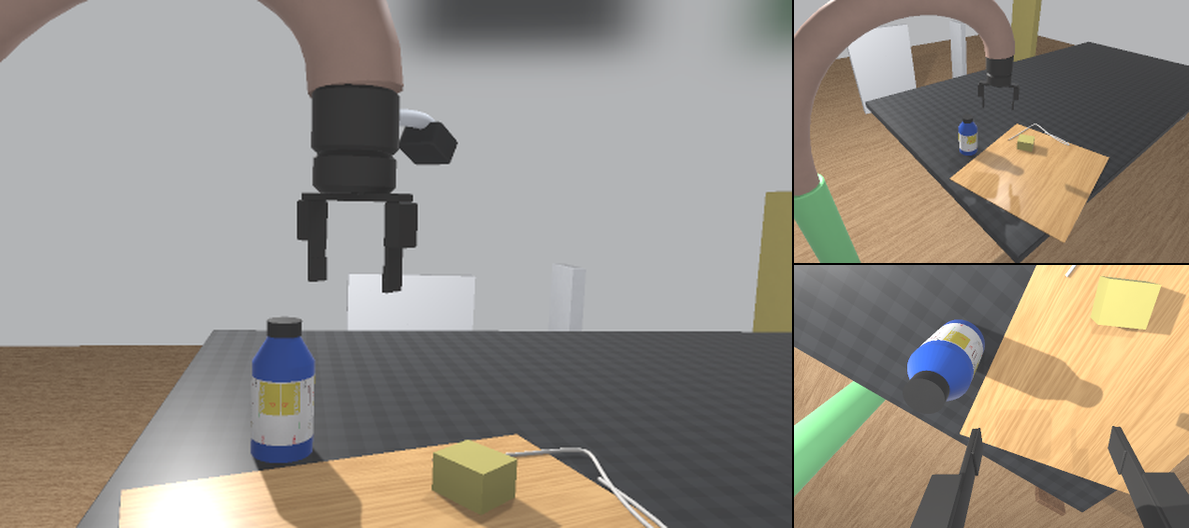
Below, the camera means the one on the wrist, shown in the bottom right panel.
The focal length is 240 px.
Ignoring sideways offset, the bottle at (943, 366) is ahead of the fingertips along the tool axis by 2.4 inches.
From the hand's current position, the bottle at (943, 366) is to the left.
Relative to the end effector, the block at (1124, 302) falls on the right.
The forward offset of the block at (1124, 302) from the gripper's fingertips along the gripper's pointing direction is 4.9 inches.
